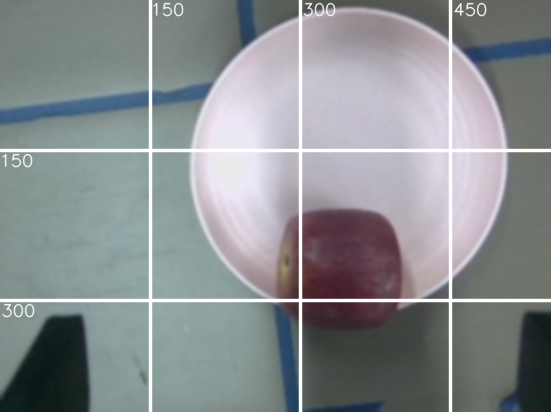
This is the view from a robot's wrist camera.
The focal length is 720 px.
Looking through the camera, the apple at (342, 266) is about 40 cm away.
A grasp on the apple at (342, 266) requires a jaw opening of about 7 cm.
